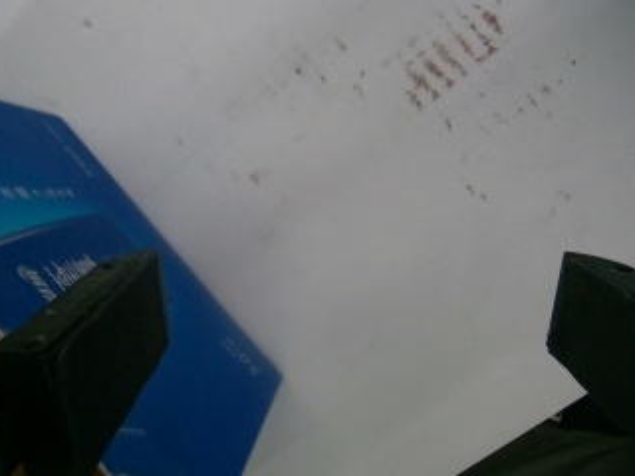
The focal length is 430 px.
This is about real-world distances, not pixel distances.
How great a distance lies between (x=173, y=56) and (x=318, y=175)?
0.127 m

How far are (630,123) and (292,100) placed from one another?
0.215m

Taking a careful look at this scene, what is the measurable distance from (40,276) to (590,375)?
0.654ft

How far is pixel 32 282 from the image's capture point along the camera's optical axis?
0.178 m

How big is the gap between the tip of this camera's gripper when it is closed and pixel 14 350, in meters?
0.075

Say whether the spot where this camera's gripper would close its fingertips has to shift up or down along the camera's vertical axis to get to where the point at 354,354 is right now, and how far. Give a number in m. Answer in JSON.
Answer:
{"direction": "down", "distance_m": 0.075}

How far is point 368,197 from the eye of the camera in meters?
0.292

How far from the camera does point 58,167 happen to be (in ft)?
0.832

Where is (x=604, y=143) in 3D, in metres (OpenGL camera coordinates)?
(0.183, 0.060, -0.274)

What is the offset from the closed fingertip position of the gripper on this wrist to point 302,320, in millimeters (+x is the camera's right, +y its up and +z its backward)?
(-19, -51, -194)

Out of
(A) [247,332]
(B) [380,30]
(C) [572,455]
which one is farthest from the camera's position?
(C) [572,455]

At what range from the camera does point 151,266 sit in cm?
9.2

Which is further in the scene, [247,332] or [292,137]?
[247,332]

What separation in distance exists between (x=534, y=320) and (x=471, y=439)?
3.85 inches

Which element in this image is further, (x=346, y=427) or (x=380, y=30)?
(x=346, y=427)

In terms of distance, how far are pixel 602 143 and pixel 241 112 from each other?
235mm

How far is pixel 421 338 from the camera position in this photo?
302 millimetres

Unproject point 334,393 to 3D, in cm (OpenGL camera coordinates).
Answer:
(1.2, -11.3, -31.3)

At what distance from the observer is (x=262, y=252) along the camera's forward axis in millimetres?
303

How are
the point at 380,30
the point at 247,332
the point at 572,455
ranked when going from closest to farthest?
the point at 380,30
the point at 247,332
the point at 572,455

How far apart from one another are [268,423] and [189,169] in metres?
0.195

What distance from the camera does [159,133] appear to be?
29.9 centimetres

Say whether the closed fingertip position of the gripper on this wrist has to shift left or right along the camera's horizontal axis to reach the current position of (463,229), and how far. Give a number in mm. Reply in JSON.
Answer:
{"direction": "right", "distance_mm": 89}

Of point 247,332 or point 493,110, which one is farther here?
point 247,332

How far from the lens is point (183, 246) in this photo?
30.8cm

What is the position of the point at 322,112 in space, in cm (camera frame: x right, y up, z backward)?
(0.3, 8.4, -28.7)

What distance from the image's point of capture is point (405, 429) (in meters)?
0.313
